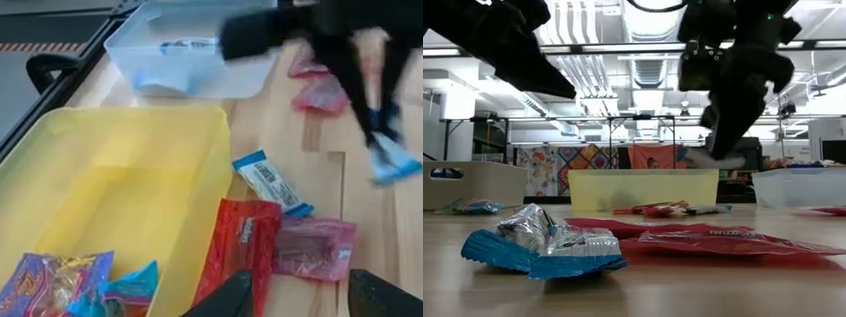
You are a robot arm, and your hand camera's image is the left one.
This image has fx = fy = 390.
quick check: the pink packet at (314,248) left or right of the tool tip right
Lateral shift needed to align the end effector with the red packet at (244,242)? 28 millimeters left
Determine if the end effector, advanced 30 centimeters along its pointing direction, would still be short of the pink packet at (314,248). no
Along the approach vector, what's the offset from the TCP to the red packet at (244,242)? 181 millimeters
